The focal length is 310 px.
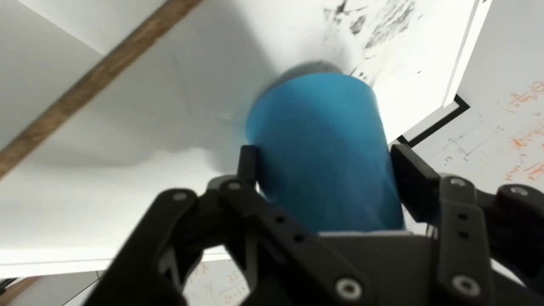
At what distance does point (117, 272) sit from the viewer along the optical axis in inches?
3.09

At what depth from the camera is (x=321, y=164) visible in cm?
13.5

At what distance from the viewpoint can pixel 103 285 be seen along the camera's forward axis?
0.245 feet

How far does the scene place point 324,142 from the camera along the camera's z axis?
13.8 cm

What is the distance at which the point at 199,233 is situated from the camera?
0.346 ft
